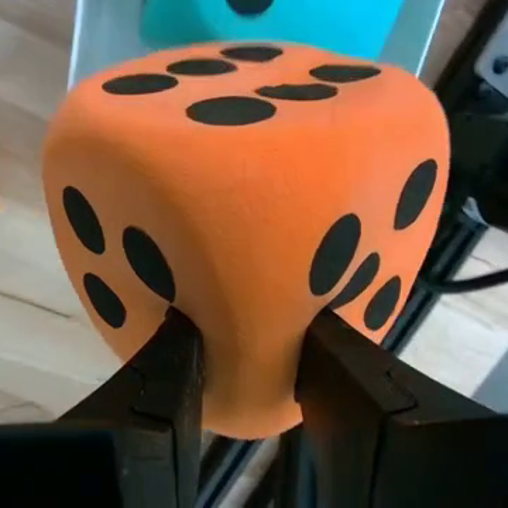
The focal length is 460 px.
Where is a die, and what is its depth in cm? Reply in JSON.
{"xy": [244, 174], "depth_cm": 7.7}
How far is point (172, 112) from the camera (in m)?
0.087
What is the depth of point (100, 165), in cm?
9.1
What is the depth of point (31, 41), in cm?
20.3
